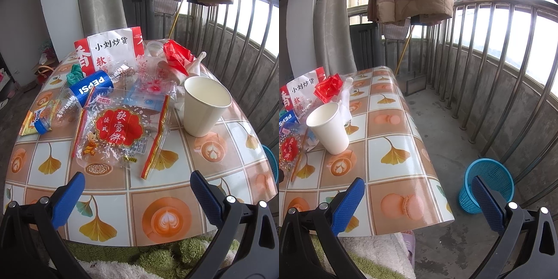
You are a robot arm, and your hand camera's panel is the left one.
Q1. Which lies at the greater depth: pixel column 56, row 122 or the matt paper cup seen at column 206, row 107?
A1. Pixel column 56, row 122 is the more distant one.

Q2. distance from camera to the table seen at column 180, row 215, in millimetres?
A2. The table seen at column 180, row 215 sits about 153 mm away.

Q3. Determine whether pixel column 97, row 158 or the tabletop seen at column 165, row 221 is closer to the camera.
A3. Going with the tabletop seen at column 165, row 221.

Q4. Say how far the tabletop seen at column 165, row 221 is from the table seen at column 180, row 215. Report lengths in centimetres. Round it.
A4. About 2 cm.

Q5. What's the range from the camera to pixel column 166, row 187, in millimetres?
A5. Close to 176 mm.

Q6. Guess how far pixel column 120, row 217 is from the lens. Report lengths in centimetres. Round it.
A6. About 15 cm from the camera.

